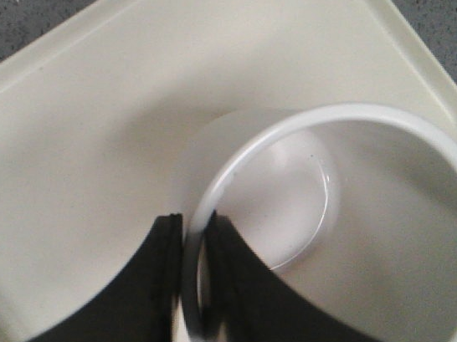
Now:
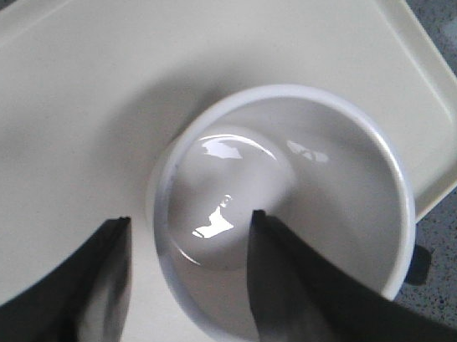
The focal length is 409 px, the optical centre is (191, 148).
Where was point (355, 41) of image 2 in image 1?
[358, 54]
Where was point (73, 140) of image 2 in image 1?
[103, 144]
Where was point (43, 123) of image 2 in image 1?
[78, 129]
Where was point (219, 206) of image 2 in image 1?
moved
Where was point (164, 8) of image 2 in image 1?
[183, 29]
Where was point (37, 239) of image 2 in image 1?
[71, 232]
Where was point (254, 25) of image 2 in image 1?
[264, 42]
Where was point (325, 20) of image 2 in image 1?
[329, 36]
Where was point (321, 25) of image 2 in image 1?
[326, 41]
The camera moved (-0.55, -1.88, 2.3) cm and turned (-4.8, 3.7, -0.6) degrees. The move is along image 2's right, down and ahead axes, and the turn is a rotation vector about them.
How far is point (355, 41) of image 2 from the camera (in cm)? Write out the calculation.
Same point in image 1: (358, 54)
Lens distortion: small
Without the rotation = (358, 54) rotated by (4.8, -3.7, 0.6) degrees = (332, 22)
Shift in x = 332 - 355 = -23 px
Pixels from centre = 332 - 191 = 141 px
Depth = (focal length * move right - pixels from centre * move ahead) / shift = (409 * (-0.55) - 141 * 2.3) / (-23) = (-224.95 - 324.3) / (-23) = -549.25 / (-23) = 23.9 cm
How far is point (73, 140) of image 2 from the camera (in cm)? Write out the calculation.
Same point in image 1: (103, 144)
Lens distortion: small
Without the rotation = (103, 144) rotated by (4.8, -3.7, 0.6) degrees = (75, 108)
Shift in y = 108 - 140 = -32 px
Pixels from centre = 108 - 148 = -40 px
Depth = (focal length * move down - pixels from centre * move ahead) / shift = (409 * (-1.88) - (-40) * 2.3) / (-32) = (-768.92 - (-92)) / (-32) = -676.92 / (-32) = 21.2 cm
